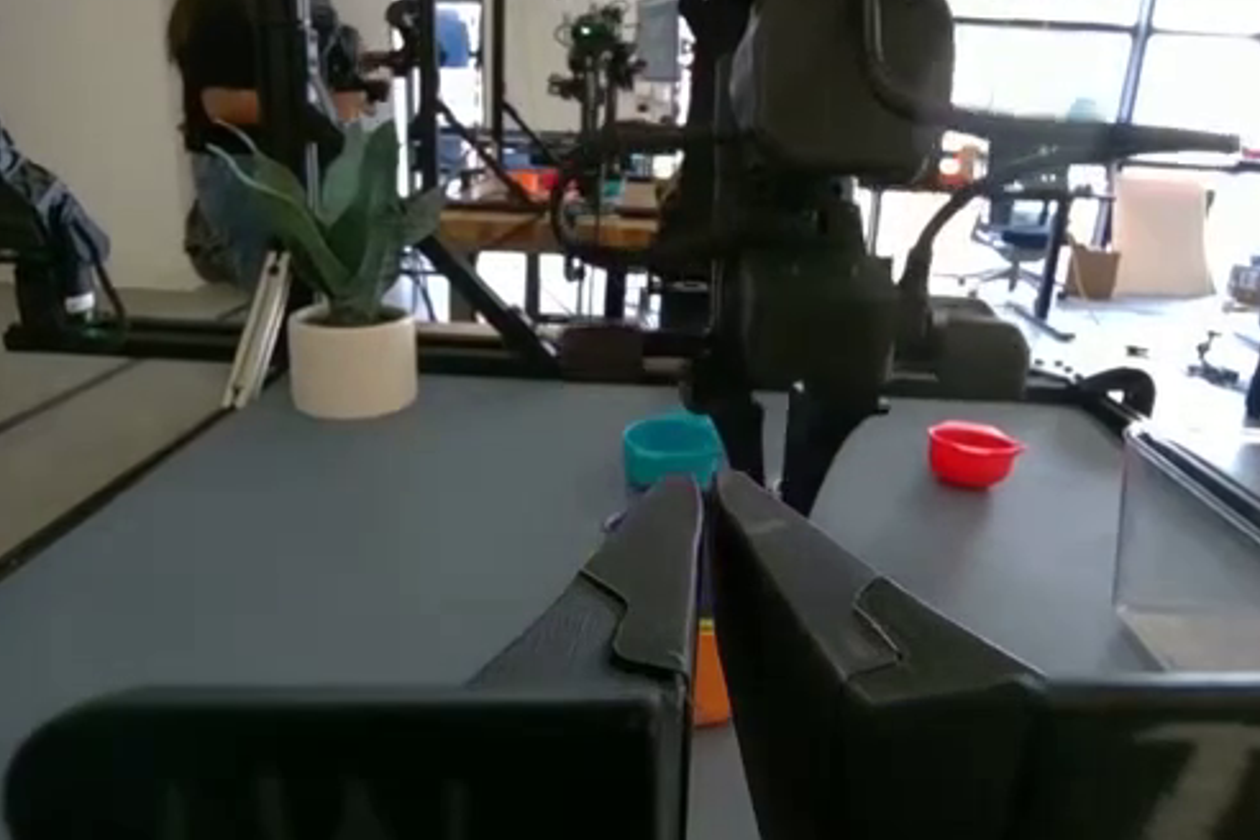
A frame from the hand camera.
What's the minimum gripper opening that fits around the red cup at [971, 452]? Measure in centimeters. Answer: 5.7 cm
What's the depth of the red cup at [971, 452] in this frame? Measure in centimeters. Answer: 56.5 cm
